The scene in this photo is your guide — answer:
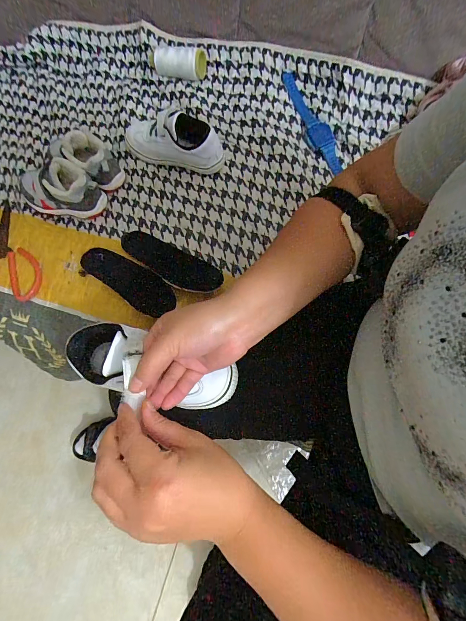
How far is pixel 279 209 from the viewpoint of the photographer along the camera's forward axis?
1.779ft

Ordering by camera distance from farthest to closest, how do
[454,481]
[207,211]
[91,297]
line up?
[207,211] → [91,297] → [454,481]

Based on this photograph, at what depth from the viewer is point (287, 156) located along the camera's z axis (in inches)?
21.66

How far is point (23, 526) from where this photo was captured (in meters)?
0.735

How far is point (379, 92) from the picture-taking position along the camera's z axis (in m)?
0.566

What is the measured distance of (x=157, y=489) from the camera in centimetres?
19.2

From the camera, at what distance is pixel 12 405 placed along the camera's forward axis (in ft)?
2.741

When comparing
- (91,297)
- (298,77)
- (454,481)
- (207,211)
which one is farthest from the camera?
(298,77)

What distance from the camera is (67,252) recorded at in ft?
1.676

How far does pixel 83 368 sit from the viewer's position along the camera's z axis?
32.3 centimetres

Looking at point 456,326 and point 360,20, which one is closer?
point 456,326

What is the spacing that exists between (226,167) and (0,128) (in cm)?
49.8

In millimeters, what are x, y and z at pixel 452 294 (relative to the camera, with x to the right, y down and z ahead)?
(139, -10, 191)

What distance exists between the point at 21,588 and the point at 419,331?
101.9cm

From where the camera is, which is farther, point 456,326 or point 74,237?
point 74,237

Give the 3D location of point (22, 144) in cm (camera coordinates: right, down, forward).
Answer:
(-42.4, -33.4, 60.7)

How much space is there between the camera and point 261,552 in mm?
212

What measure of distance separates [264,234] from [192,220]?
0.127 metres

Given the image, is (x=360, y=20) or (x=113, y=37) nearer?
(x=360, y=20)

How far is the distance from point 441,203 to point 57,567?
1.023 metres

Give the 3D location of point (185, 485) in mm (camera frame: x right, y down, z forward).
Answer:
(-31, 115, 199)

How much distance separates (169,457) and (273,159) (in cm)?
53.2

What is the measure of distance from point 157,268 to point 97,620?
843 millimetres
